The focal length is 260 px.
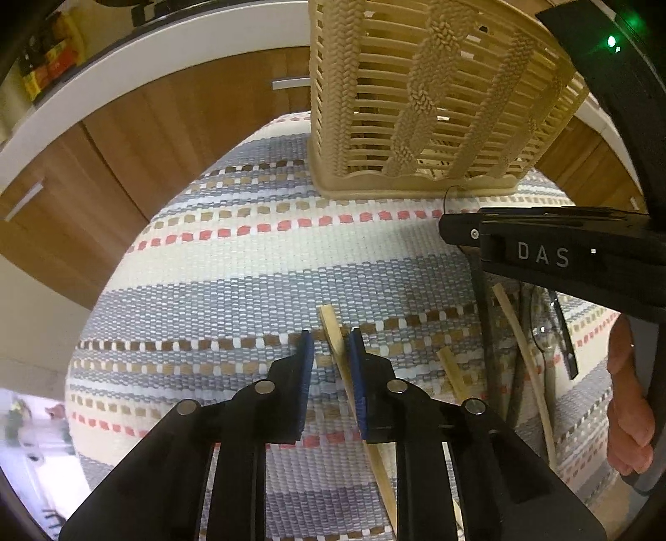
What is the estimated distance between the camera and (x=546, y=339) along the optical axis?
135 mm

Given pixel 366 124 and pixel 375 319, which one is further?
pixel 375 319

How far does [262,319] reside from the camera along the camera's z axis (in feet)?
0.44

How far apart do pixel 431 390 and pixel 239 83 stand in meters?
0.31

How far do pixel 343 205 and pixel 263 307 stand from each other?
8.3 cm

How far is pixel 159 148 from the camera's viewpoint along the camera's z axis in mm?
230

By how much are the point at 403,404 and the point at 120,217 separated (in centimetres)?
43.5

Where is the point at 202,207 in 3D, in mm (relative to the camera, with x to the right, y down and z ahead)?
(-90, -48, 157)

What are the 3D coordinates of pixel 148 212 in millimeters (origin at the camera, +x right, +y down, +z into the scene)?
(-285, -98, 313)

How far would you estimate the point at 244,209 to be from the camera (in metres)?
0.16

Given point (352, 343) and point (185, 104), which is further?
point (185, 104)

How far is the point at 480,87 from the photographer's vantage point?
3.36 inches

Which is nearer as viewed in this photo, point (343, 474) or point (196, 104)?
point (343, 474)

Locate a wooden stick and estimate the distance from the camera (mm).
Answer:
(333,329), 132 mm

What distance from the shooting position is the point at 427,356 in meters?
0.13

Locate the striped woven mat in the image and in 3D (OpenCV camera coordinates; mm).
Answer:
(250, 258), at (-49, -10, 147)

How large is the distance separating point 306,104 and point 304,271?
21.2 cm

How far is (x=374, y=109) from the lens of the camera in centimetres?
10.5

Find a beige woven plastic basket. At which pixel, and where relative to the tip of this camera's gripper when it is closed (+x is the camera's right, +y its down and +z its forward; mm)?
(433, 96), offset (49, -122, -36)

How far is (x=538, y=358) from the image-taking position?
0.427 feet
